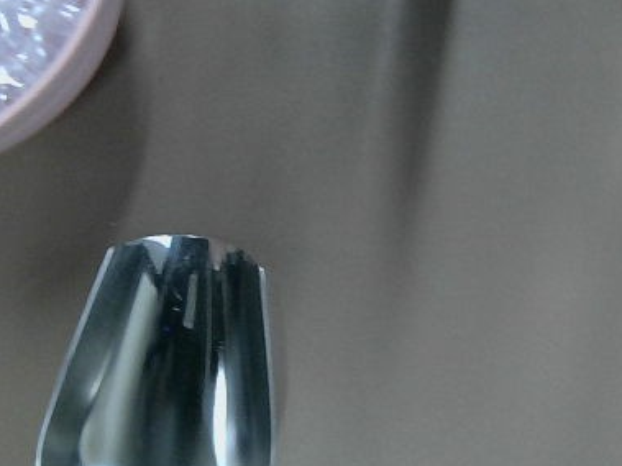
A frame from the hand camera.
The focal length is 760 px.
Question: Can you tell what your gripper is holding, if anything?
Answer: No, a shiny metal object reaches in from the bottom edge, but I can't see whether it is being held or is part of the gripper.

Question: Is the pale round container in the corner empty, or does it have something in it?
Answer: It has something in it

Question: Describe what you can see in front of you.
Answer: A shiny, tapered metal object comes in from the bottom edge, left of centre, over a plain grey surface. In the top-left corner is part of a pale, round-rimmed container with clear or whitish, glittery contents. The rest of the view is mostly bare surface with a dark, blurry band running down from the top.

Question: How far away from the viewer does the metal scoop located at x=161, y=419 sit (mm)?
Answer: 331

